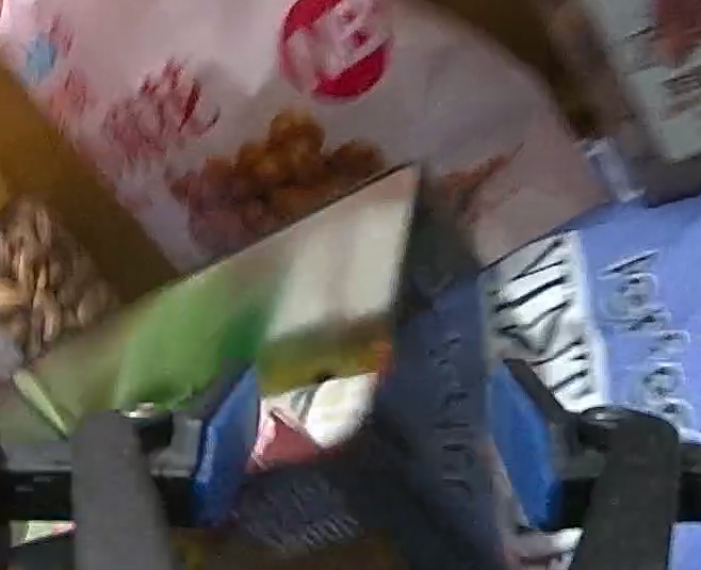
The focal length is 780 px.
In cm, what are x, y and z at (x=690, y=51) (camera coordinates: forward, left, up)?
(24.4, -11.6, 7.7)

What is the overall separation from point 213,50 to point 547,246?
153mm

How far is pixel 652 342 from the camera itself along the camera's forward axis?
229 mm

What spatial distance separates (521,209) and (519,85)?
50 mm

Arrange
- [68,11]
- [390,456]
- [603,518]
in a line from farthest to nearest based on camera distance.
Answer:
1. [68,11]
2. [390,456]
3. [603,518]

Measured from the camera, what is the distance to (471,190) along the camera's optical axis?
309mm

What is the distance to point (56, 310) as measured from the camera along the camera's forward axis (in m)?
0.399

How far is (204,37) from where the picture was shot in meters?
0.299

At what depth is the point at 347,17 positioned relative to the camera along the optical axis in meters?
0.276

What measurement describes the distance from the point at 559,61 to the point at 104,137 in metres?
0.204

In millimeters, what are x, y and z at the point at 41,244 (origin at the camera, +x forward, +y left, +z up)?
(408, 168, 19)

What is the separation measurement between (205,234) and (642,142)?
0.631 feet

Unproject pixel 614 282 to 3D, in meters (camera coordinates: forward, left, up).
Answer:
(0.262, -0.090, -0.001)

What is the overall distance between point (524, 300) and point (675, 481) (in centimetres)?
21.1

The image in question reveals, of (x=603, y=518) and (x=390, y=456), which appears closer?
(x=603, y=518)

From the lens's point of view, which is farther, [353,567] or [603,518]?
[353,567]

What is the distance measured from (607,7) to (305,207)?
0.465 ft

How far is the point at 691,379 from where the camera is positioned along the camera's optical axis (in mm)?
208

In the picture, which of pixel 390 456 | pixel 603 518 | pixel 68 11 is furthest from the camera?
pixel 68 11

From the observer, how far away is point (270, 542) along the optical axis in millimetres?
152

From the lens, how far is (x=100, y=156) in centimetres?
35.4

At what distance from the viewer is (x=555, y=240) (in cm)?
30.5
